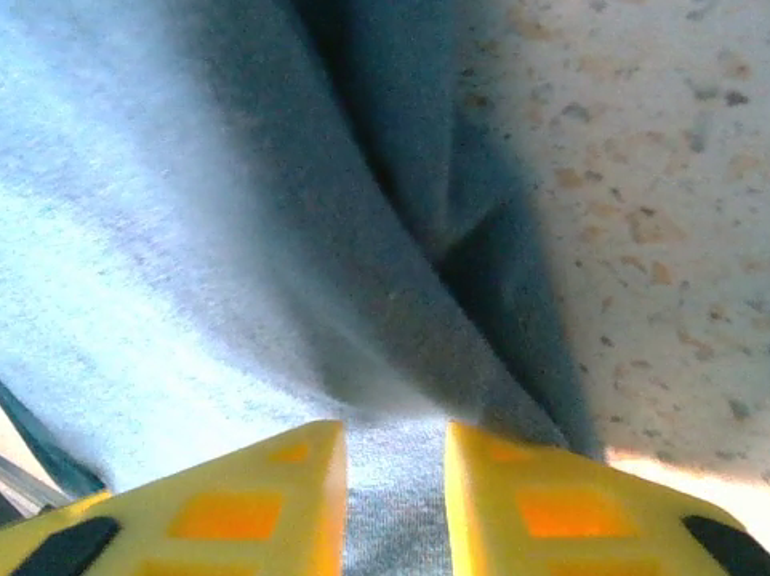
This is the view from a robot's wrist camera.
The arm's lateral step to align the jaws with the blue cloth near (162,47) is 0.03m to the left.
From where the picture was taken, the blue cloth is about 0.07m away.
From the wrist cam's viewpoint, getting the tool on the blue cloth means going up.
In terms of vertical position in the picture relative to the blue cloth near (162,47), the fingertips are further down.
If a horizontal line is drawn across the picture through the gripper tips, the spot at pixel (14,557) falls below it.
